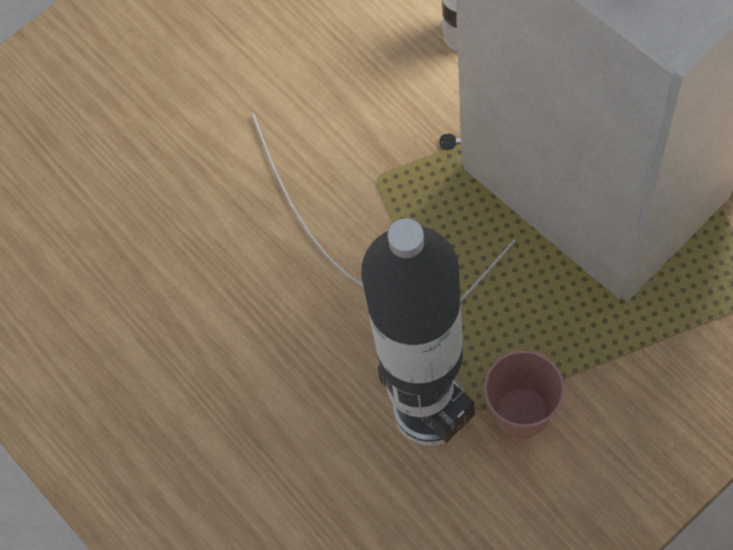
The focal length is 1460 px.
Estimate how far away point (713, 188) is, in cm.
166.0
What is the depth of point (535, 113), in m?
1.522
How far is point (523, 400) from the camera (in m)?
1.691
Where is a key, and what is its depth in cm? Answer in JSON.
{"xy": [448, 141], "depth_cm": 182.6}
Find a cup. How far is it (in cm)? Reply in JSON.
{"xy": [523, 392], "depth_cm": 169.4}
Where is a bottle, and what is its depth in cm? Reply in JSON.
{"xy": [414, 307], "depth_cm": 128.3}
